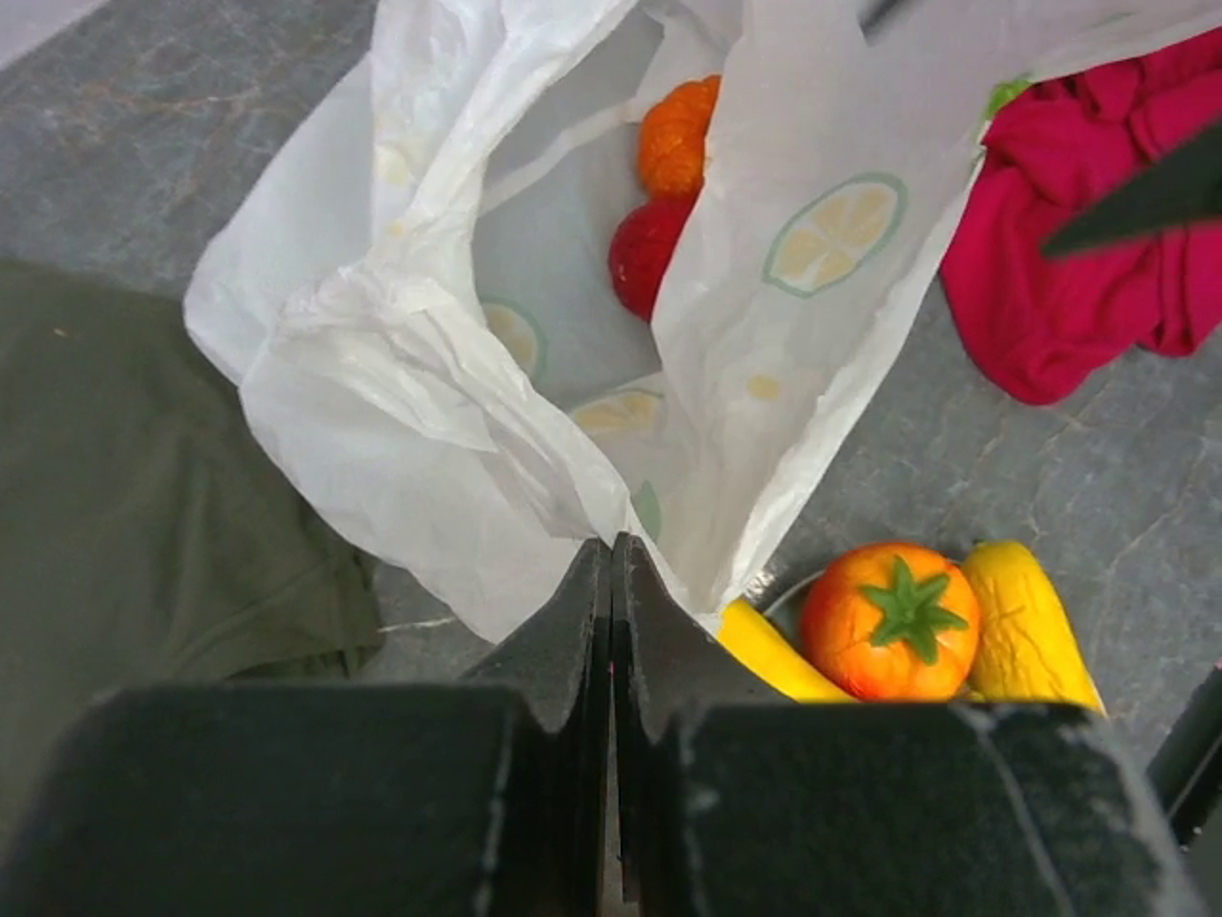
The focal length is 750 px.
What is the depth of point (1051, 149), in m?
0.44
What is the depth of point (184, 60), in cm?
41.9
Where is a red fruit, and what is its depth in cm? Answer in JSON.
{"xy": [646, 237], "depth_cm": 35.9}
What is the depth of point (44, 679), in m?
0.30
